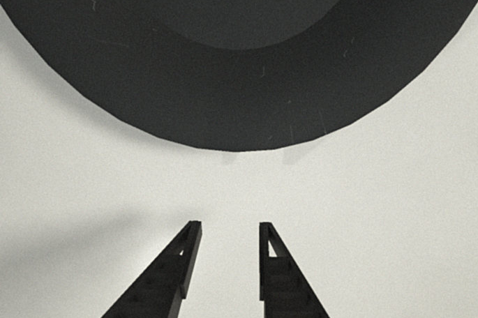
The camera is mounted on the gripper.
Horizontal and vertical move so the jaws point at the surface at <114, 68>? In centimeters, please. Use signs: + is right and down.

[-4.6, -6.0]

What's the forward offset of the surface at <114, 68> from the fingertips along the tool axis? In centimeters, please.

2.3

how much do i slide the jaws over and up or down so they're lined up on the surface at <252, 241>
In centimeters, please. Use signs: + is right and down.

[0.9, 2.9]

